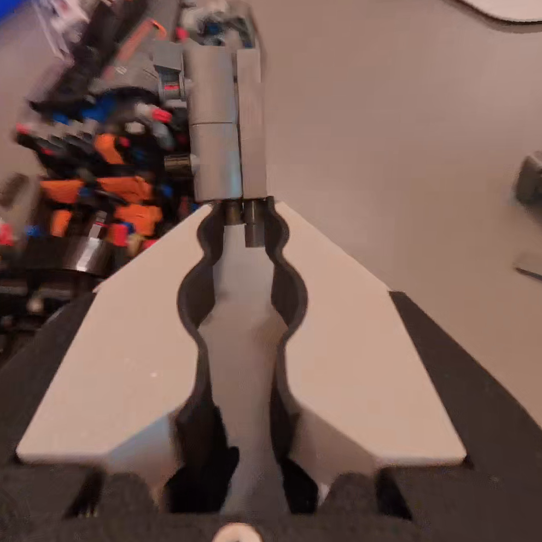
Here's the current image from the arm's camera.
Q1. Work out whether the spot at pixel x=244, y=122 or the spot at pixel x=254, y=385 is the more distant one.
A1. spot at pixel x=254, y=385

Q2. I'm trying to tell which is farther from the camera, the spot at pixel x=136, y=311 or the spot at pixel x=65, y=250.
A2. spot at pixel x=65, y=250

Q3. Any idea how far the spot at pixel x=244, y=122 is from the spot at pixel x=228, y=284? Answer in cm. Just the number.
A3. 8.4

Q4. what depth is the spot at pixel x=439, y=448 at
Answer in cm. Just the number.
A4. 6.8

